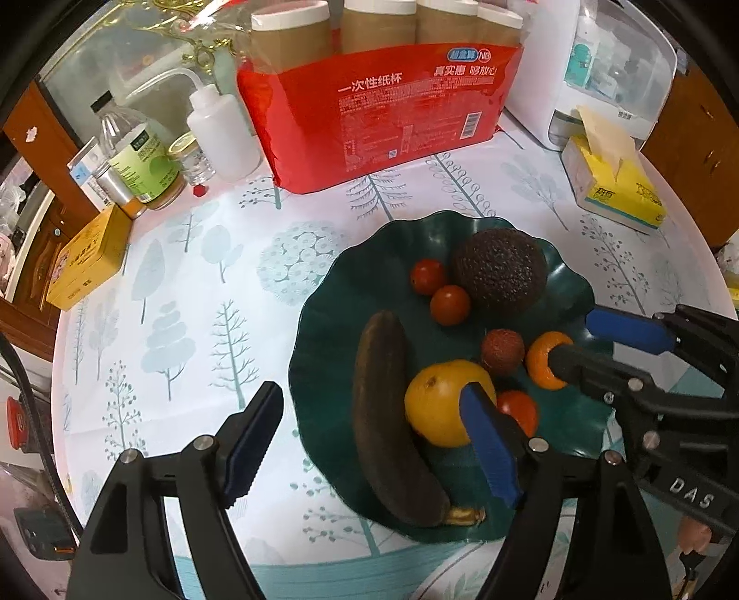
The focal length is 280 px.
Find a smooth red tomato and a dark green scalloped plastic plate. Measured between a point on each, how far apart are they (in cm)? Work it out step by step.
Smooth red tomato: pixel (429, 273), depth ~ 19.4 cm
Dark green scalloped plastic plate: pixel (368, 280), depth ~ 20.8 cm
Difference across the image ~ 4.3 cm
Depth difference = 20.8 - 19.4 = 1.4 cm
Straight-line distance = sqrt(difference across the image**2 + depth difference**2) = sqrt(4.3**2 + 1.4**2) = 4.5 cm
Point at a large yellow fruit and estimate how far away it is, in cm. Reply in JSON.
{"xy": [432, 394], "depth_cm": 14.1}
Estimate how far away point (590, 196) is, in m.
0.222
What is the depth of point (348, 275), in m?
0.204
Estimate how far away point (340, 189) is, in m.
0.271
